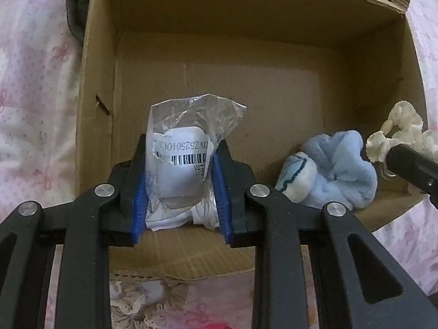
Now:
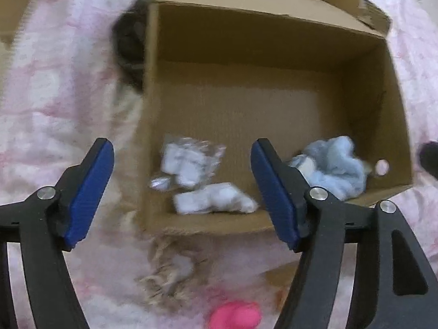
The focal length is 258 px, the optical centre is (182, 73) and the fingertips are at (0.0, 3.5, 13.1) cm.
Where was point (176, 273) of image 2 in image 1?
[143, 298]
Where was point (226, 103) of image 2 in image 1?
[209, 85]
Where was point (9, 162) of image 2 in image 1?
out of view
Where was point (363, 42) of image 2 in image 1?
[378, 15]
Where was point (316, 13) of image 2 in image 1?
out of view
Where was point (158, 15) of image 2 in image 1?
out of view
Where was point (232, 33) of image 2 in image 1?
out of view
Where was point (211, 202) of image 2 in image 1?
[189, 212]
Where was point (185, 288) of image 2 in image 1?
[155, 316]
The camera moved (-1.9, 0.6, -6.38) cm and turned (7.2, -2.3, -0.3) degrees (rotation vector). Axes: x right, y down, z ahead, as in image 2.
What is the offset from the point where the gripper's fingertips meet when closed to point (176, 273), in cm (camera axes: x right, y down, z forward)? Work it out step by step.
Match in image 1: (143, 298)
Lens distortion: too large to triangulate
Depth: about 18.3 cm
Right of the camera: about -0.5 cm
Down from the camera: about 18.2 cm
Offset = (right, down, depth) - fingertips = (-0.5, 18.2, 18.3) - (0.0, 3.5, 13.1) = (-0.5, 14.7, 5.2) cm
Between the fingers? no
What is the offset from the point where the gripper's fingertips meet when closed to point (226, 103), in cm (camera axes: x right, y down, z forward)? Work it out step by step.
Match in image 1: (209, 85)
Lens distortion: small
With the camera's turn undone = (209, 85) rotated by (-7.2, 2.3, 0.3) degrees = (220, 118)
Disparity in y = 118 - 103 = 15 px
Pixels from centre = 118 - 73 = 45 px
Depth = (focal length * move down - pixels from centre * move ahead) / disparity = (258 * 0.6 - 45 * (-6.38)) / 15 = (154.8 - (-287.1)) / 15 = 441.9 / 15 = 29.5 cm
Right of the camera = (x - centre x) * depth / focal length = (226 - 182) * 29.5 / 258 = 5.0 cm
Down from the camera = (y - centre y) * depth / focal length = (103 - 73) * 29.5 / 258 = 3.4 cm
Offset = (right, down, depth) - fingertips = (5.0, 3.4, 29.5) - (0.0, 3.5, 13.1) = (5.0, -0.1, 16.4) cm
Between the fingers? no
